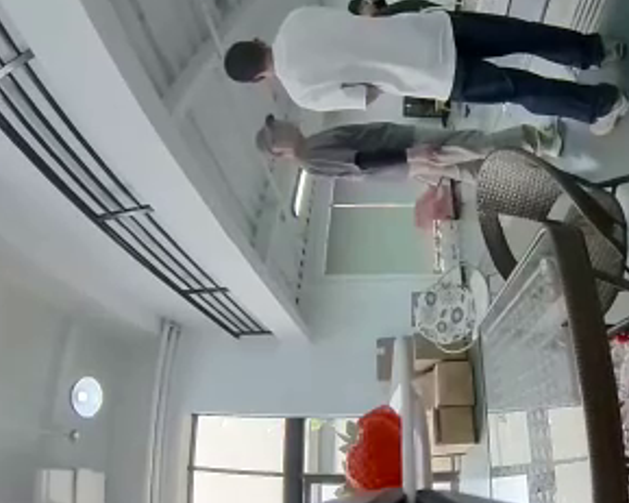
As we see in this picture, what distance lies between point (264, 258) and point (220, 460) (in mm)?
3164

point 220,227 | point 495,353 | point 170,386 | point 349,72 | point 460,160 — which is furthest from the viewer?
point 170,386

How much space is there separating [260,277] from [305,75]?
7.735 feet

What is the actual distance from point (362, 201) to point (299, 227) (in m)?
1.28

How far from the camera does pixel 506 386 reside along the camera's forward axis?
2.206 feet

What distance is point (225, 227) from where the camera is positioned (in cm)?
268.8

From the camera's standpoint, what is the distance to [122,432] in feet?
13.88

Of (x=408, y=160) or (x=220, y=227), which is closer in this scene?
(x=408, y=160)

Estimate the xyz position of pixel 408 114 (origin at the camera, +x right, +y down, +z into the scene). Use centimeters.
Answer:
(131.7, -213.3, 486.8)

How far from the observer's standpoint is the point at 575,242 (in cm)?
42.7

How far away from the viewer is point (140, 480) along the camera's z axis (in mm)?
3881

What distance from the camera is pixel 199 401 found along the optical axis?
4.60 m

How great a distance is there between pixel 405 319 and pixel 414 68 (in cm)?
388.3

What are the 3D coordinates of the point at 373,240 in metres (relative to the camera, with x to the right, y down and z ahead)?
(0.930, -0.190, 5.353)

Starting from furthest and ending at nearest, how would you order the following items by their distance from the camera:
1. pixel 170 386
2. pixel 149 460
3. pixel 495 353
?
pixel 170 386 > pixel 149 460 > pixel 495 353

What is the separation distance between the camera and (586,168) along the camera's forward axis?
1142mm

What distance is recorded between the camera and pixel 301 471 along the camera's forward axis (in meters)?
4.02

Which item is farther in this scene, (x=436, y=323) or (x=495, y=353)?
(x=436, y=323)

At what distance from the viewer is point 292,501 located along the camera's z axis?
12.581ft

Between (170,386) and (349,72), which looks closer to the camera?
(349,72)

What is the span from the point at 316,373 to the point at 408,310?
1.57 metres

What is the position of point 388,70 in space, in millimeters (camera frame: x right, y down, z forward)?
(212, -605, 1048)

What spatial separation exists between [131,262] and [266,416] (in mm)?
2587
